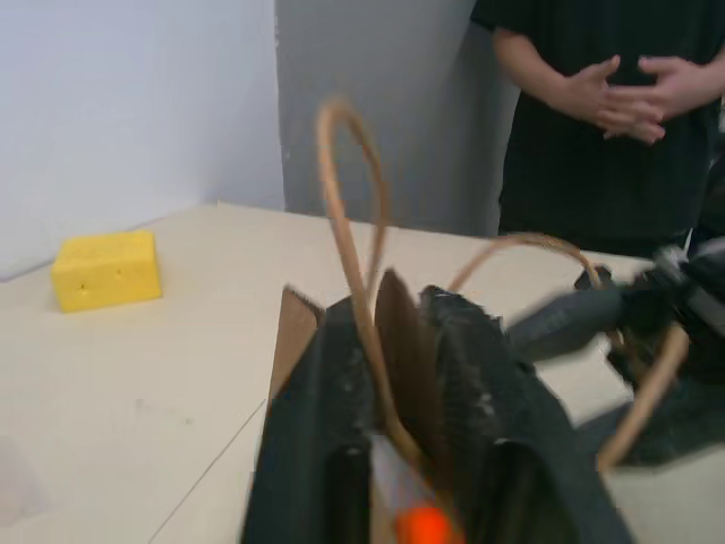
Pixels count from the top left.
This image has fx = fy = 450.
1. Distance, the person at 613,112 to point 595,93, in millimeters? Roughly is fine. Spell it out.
forty-three millimetres
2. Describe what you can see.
A paper bag with twisted handles is close to the camera among dark gripper parts, on a pale table with a yellow block, while a person in black stands behind with clasped hands.
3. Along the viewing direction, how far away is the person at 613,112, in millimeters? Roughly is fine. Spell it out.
seven hundred twenty-two millimetres
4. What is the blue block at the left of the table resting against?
The block there is yellow, not blue, and it sits on the tabletop.
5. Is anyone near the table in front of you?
Yes, someone is standing there.
